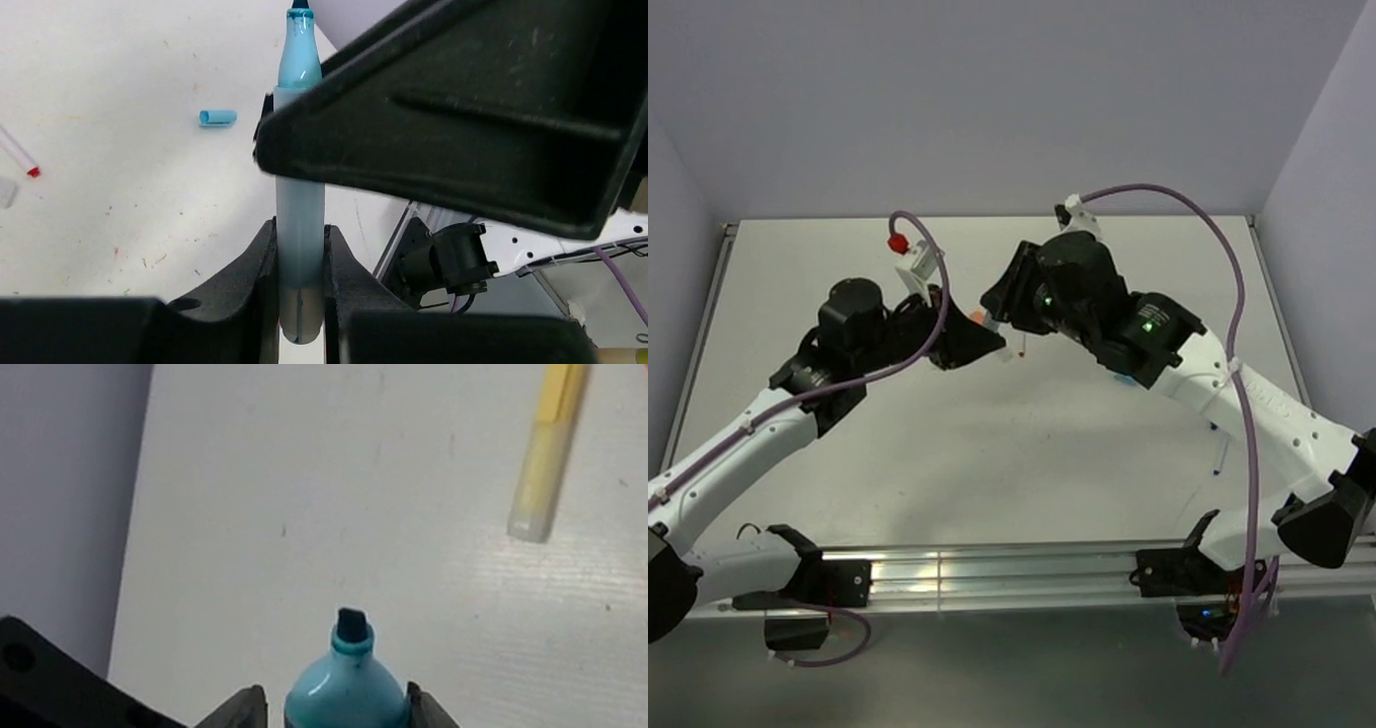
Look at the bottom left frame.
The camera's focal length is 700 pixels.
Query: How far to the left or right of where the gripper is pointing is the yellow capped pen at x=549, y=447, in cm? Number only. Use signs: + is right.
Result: 12.4
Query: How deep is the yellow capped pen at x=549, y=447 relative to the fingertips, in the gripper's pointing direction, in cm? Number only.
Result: 28.8
